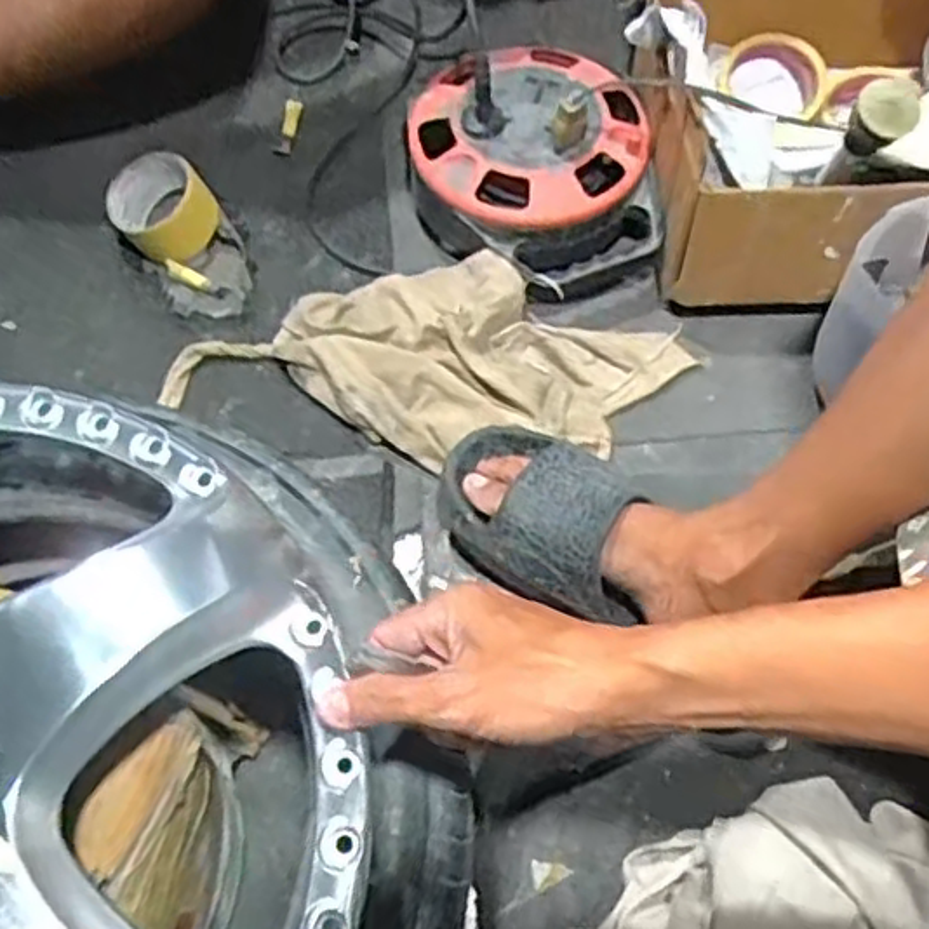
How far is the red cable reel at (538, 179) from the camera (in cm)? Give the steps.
Edge pixels: (406, 150), (651, 150)
Actual size ~ 20.9 cm
Apparent size = 651 - 406 = 245 px
Focal length ~ 980 px
Depth = focal length * actual size / apparent size = 980 * 20.9 / 245 = 83.6 cm
